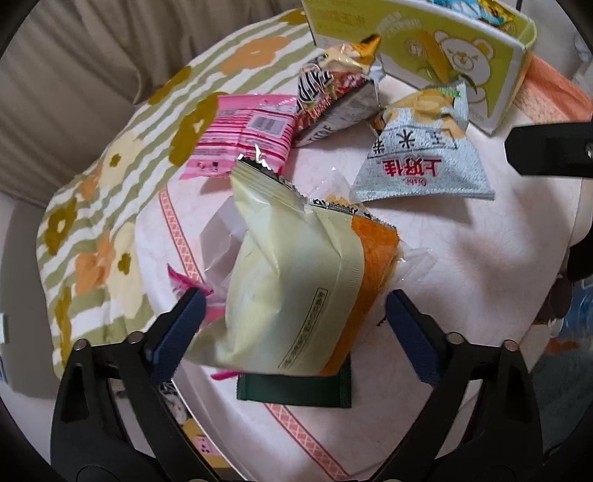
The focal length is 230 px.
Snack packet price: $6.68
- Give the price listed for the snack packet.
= $6.68
- What depth does the camera see the dark green packet at column 297, row 389 at, in inches? Just the number.
= 5.8
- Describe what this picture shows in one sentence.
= A black two-fingered gripper is positioned around a cream and orange packet on a round white table, with other snack packets and a green bear-printed box nearby.
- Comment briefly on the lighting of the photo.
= Fairly even, soft indoor light
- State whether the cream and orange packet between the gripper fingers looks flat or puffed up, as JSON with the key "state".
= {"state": "puffed up"}
